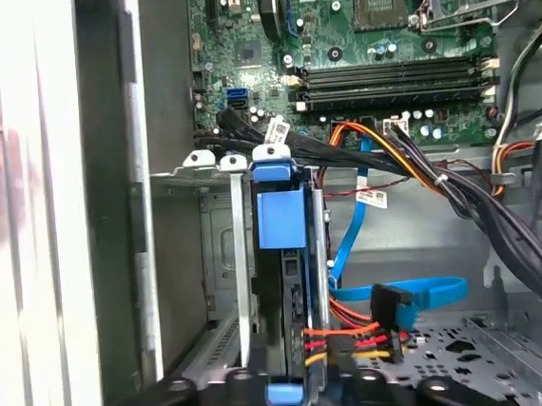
Of the grey drive cage near (222, 260) and the disk near (291, 298), the more remote from the camera is the grey drive cage.
The segment joining the disk near (291, 298) and the grey drive cage near (222, 260) has a length of 164 mm.
Along the depth axis, the spot at (377, 111) lies beyond the spot at (130, 308) by 133 mm.
Of the spot at (20, 310) and the spot at (354, 128), the camera is farther from the spot at (20, 310).
Along the camera's viewing axis, the spot at (526, 329) is 279 mm out.
The range from the camera to the spot at (459, 388) is 108 mm.
The spot at (130, 308) and the spot at (526, 329) sit about 283 mm from each other.
The estimated depth of the spot at (73, 401) from the camera is 358 mm.
